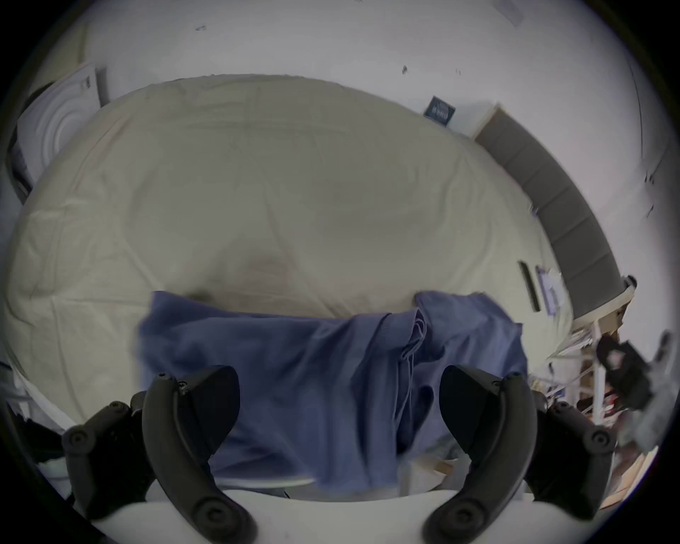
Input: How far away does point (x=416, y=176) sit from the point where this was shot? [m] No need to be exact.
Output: 0.41
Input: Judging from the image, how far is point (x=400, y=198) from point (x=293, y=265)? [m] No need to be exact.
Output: 0.24
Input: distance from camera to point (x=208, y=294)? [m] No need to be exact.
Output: 0.17
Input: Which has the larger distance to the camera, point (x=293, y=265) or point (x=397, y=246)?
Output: point (x=397, y=246)
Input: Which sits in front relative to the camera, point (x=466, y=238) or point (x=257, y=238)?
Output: point (x=257, y=238)
